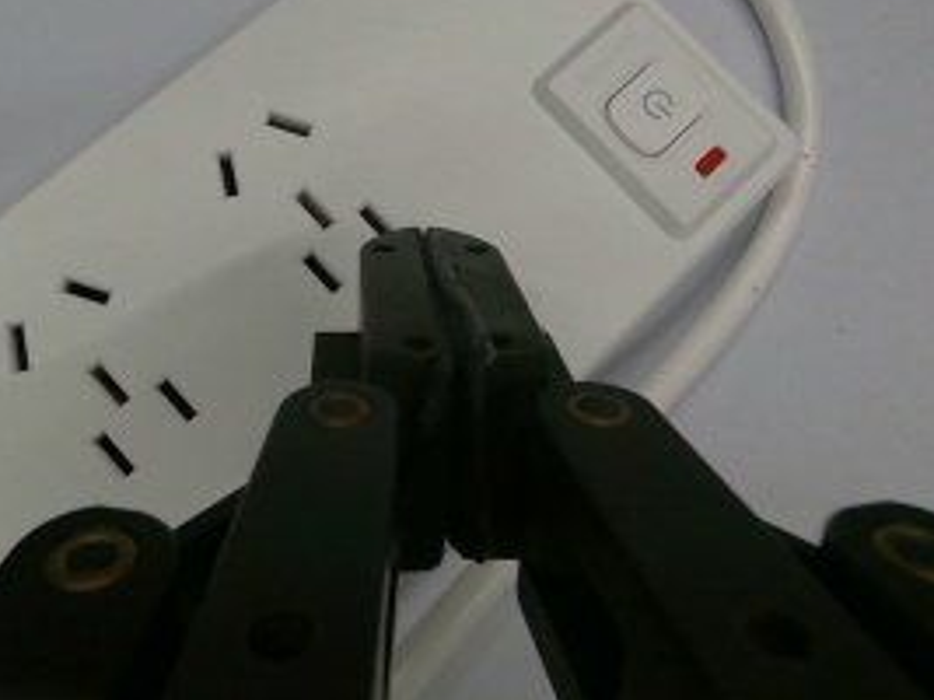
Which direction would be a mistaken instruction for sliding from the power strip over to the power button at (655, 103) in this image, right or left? left
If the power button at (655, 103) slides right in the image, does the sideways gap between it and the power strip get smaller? no
